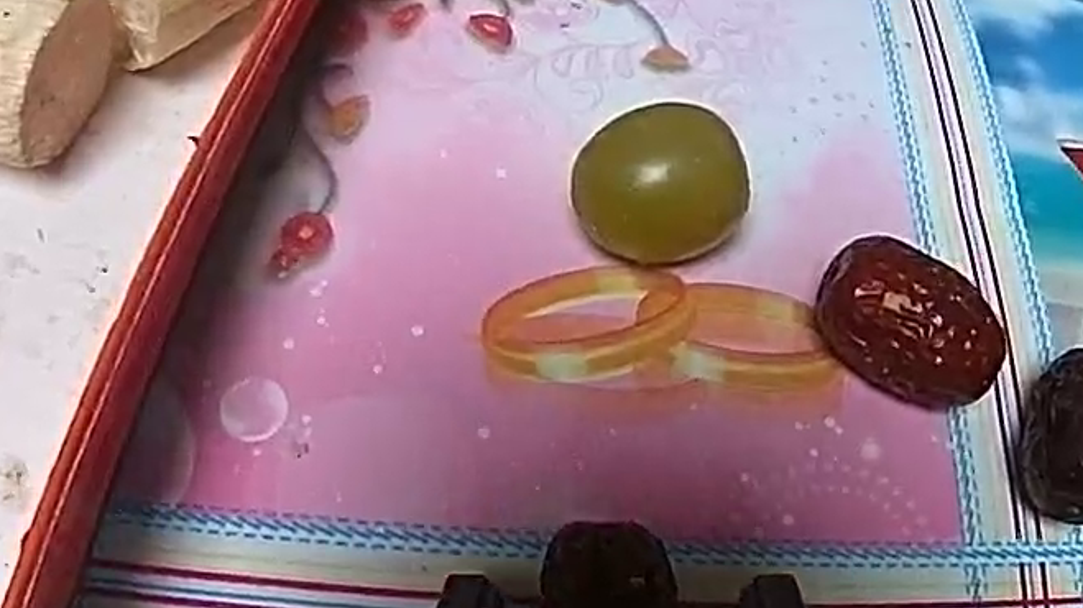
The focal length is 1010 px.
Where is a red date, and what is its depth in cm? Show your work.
Pixel: (907, 321)
Endpoints: (878, 390), (942, 261)
Span in the image = sqrt((942 - 878)^2 + (390 - 261)^2) = 144 px
Physical span: about 2.2 cm
Distance = focal length * physical span / span in the image = 1010 * 2.2 / 144 = 15.4 cm
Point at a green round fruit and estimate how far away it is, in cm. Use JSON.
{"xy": [661, 181], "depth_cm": 14.4}
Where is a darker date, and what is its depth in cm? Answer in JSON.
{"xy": [1080, 436], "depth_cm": 13.6}
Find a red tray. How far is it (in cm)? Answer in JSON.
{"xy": [202, 163], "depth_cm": 11.9}
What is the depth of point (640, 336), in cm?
15.1
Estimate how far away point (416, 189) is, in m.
0.158
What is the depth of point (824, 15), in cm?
19.0
